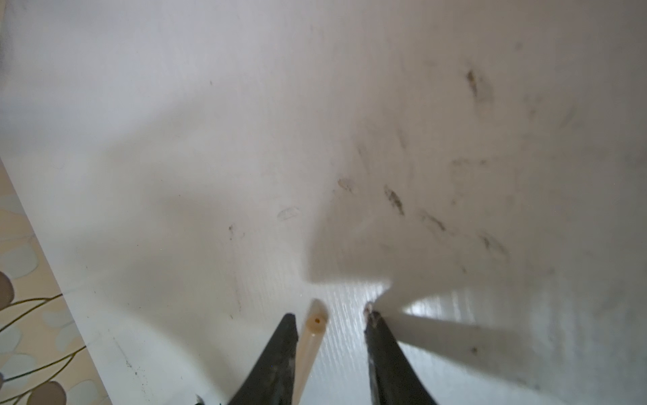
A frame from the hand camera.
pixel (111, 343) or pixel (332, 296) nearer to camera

pixel (332, 296)

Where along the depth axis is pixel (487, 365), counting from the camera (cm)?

7.9

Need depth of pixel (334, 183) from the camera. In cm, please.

8.9

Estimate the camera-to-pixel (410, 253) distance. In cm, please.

8.2

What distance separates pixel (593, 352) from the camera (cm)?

6.3

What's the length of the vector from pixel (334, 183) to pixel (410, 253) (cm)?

3.7

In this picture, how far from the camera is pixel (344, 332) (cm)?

10.8

